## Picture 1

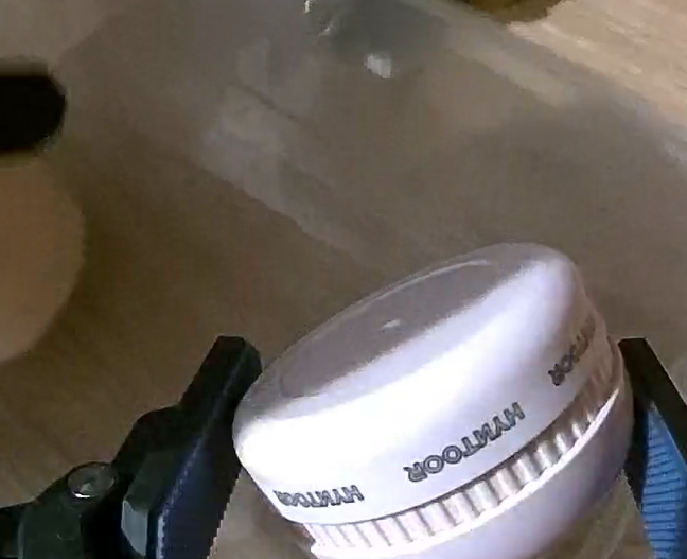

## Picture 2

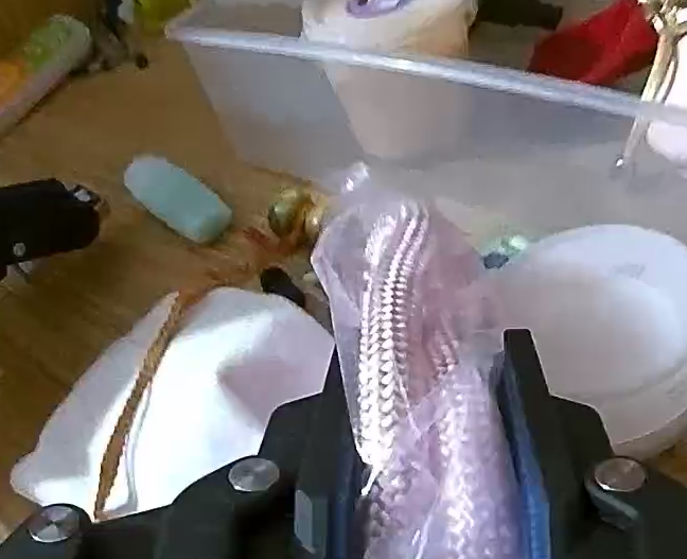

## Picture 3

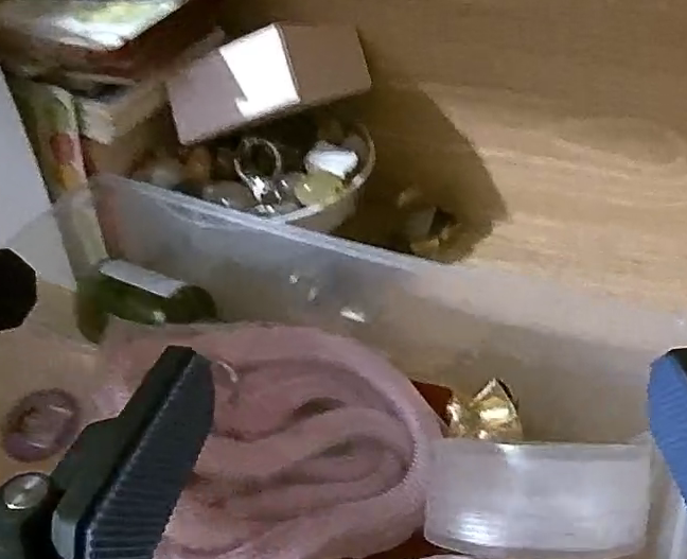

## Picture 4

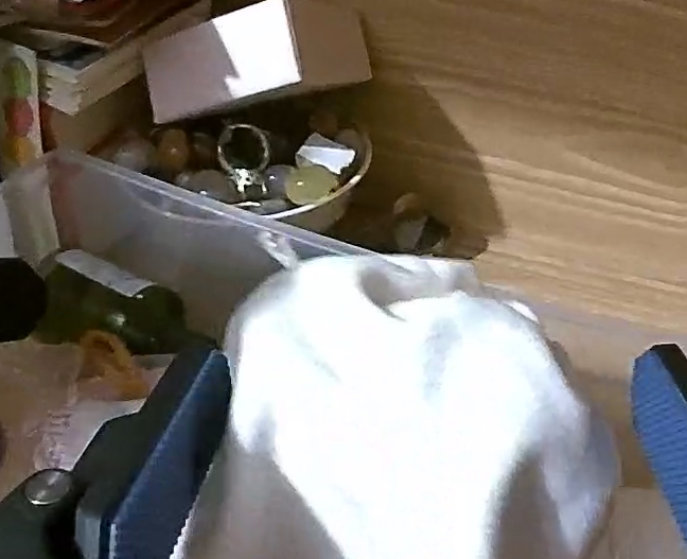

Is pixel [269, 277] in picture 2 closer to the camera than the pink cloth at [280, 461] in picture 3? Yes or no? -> No.
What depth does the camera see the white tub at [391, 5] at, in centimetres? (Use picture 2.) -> 22.7
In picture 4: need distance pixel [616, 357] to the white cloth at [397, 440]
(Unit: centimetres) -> 9.8
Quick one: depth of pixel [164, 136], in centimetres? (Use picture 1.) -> 20.4
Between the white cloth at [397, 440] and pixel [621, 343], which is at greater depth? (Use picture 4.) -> pixel [621, 343]
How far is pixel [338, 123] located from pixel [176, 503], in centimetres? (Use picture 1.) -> 14.1
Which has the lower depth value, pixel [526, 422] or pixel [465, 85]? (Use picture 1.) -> pixel [526, 422]
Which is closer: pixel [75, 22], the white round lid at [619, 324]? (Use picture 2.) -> white round lid at [619, 324]
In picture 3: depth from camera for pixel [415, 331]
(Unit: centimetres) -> 23.5
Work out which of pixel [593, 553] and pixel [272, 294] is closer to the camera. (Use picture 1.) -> pixel [593, 553]
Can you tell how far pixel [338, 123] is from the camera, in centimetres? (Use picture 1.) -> 19.8
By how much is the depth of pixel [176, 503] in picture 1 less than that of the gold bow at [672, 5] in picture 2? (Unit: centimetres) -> 12.1
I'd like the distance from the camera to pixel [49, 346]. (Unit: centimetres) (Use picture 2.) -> 25.3
